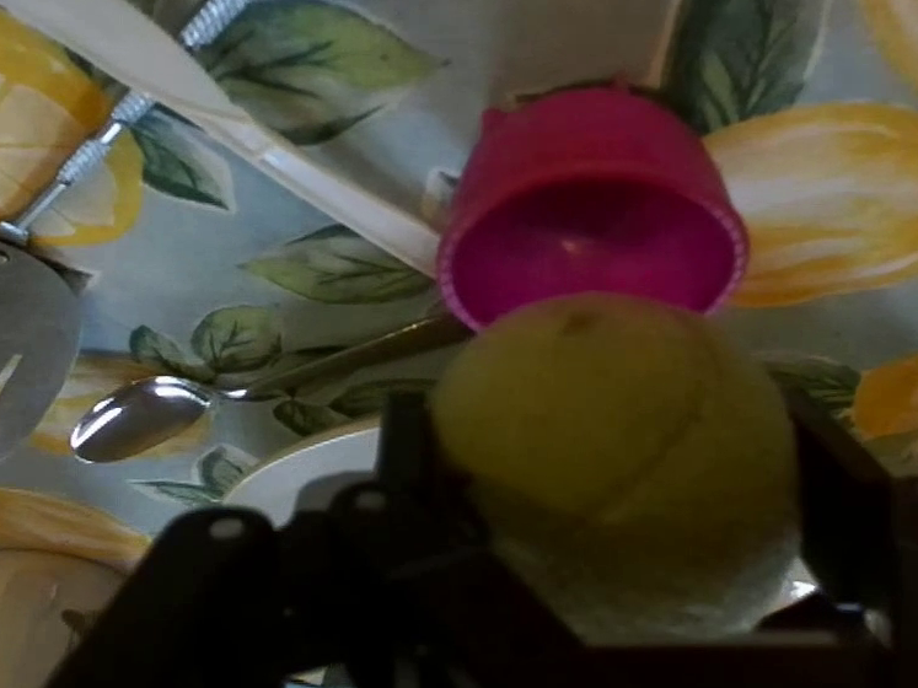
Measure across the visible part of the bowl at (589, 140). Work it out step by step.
Physical span ≈ 5.1 cm
Edge pixels: (449, 215), (727, 192)
Apparent span = √((727 − 449)² + (215 − 192)²) = 279 px
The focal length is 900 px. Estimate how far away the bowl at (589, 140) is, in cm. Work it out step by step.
Depth = focal length × physical span ÷ apparent span = 900 × 5.1 ÷ 279 = 16.5 cm
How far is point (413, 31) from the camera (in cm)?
17.0
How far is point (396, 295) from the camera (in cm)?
23.8
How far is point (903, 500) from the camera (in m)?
0.120
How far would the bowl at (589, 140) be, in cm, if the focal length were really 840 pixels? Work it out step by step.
Depth = focal length × physical span ÷ apparent span = 840 × 5.1 ÷ 279 = 15.4 cm
